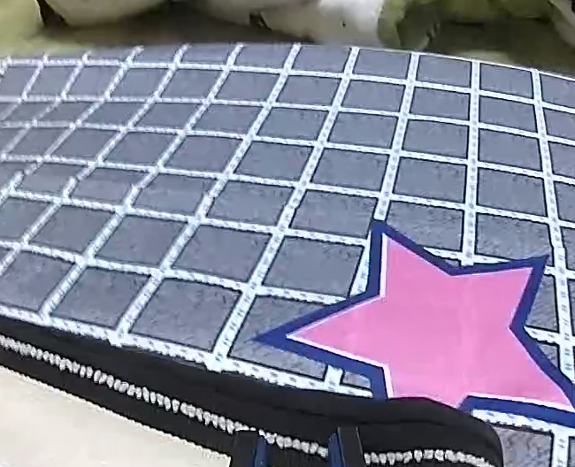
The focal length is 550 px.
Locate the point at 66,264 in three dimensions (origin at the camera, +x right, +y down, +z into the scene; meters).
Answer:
(-0.104, 0.012, 0.244)

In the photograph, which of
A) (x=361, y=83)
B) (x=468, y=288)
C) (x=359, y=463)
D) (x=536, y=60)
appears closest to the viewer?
(x=359, y=463)

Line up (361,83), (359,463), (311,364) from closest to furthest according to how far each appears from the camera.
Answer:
1. (359,463)
2. (311,364)
3. (361,83)

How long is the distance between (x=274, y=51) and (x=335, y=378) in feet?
0.899

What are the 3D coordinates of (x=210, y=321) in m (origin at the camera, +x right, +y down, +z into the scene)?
(-0.030, 0.034, 0.209)

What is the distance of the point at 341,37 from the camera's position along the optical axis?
0.412m

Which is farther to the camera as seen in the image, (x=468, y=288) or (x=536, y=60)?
(x=536, y=60)

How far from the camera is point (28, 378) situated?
5.71 inches

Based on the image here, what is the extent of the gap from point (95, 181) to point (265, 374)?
0.549ft

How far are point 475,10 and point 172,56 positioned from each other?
9.81 inches

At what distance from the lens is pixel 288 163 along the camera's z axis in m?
0.295

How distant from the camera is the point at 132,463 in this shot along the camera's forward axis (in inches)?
4.85

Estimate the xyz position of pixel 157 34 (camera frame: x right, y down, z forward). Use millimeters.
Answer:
(-125, -198, 501)

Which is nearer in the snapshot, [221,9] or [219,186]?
[219,186]

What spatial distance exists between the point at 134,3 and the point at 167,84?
0.526 feet

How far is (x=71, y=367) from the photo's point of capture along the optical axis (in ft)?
0.478

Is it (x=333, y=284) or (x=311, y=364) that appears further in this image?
(x=333, y=284)

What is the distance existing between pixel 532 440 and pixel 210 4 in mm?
427

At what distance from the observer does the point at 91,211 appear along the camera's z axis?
0.274m

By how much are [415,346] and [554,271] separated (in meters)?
0.079

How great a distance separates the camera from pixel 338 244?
0.242 metres

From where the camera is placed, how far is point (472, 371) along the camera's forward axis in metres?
0.183

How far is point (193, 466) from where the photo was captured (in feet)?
0.396
